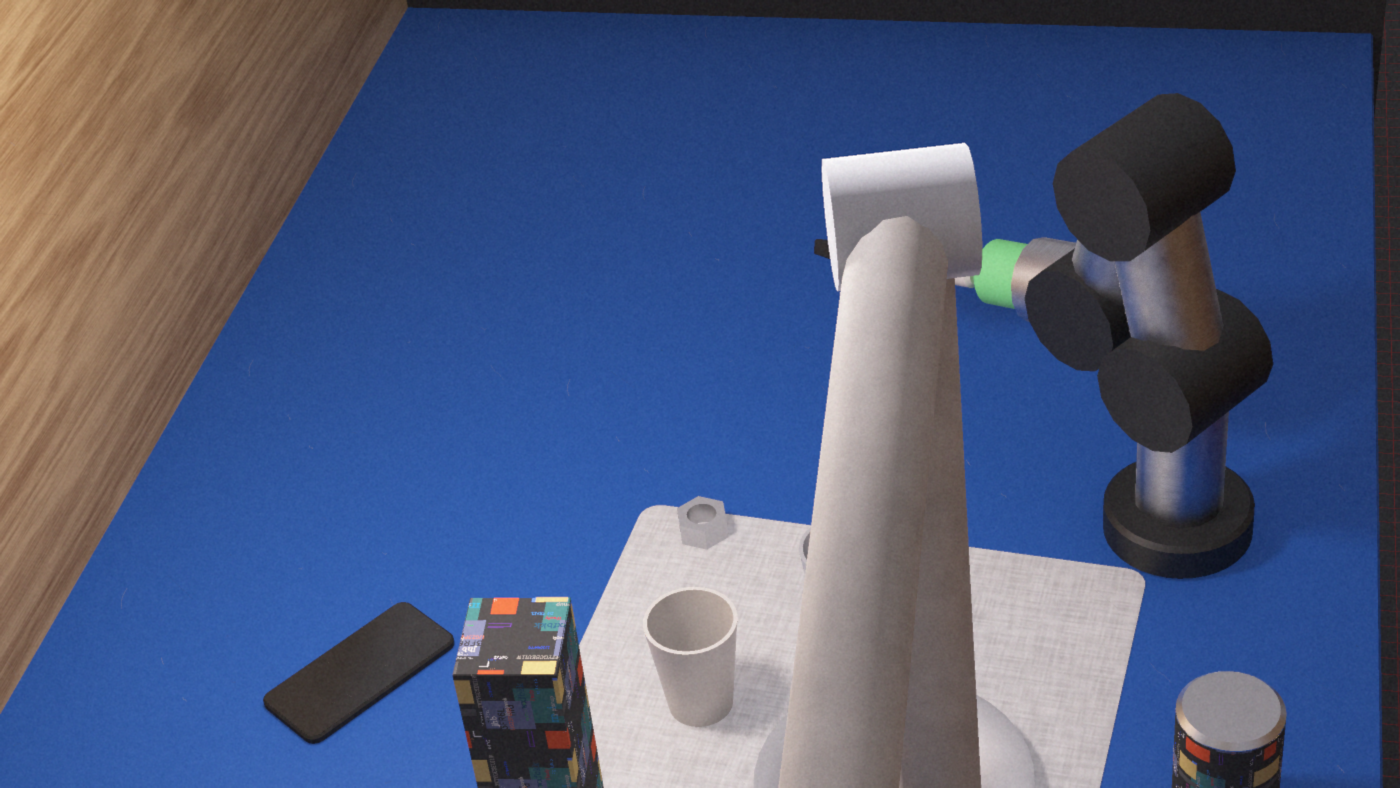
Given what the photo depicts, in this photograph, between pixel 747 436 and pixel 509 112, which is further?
pixel 509 112

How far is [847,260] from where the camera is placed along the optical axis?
1.069 m

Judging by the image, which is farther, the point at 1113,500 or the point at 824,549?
the point at 1113,500

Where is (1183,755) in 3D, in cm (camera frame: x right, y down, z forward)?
(33.2, 24.8, 163.2)

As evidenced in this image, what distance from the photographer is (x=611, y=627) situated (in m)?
1.893

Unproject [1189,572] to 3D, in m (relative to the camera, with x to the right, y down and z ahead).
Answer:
(0.384, 0.140, 1.868)

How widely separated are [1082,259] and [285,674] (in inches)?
27.77

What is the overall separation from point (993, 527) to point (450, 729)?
47.1 centimetres

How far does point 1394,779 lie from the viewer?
2.545 m

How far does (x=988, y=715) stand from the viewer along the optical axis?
176.6 cm

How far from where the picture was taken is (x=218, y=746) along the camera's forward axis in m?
1.833

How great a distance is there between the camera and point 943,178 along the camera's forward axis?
106.8 cm

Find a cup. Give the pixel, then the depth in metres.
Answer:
(694, 652), 1.738 metres

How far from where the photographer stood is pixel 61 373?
1947 millimetres

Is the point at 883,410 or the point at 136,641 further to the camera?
the point at 136,641

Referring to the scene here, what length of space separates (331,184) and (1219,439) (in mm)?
1012

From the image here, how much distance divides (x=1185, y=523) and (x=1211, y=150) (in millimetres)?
316

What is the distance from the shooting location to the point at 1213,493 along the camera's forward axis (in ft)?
6.099

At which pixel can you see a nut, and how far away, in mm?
(705, 530), 1941 mm
